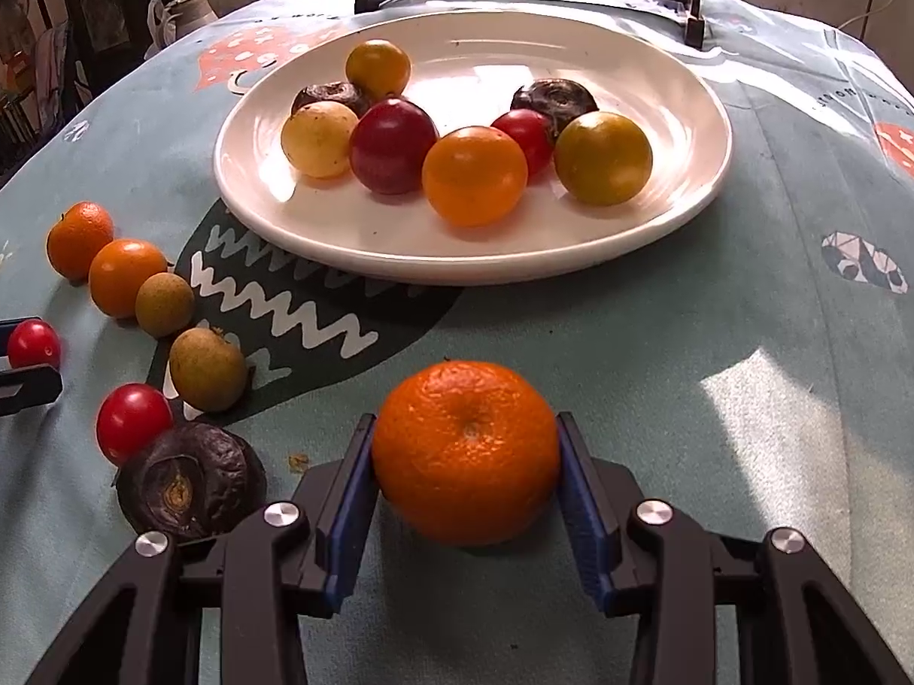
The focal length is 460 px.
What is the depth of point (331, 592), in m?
0.06
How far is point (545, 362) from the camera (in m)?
0.15
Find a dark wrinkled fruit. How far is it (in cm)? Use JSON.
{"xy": [198, 477], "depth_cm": 10.5}
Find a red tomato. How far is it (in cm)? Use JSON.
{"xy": [135, 413], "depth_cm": 11.6}
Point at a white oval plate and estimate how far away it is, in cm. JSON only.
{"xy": [469, 57], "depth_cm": 28.6}
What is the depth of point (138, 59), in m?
1.09
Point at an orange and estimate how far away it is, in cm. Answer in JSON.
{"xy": [466, 444], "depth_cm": 9.5}
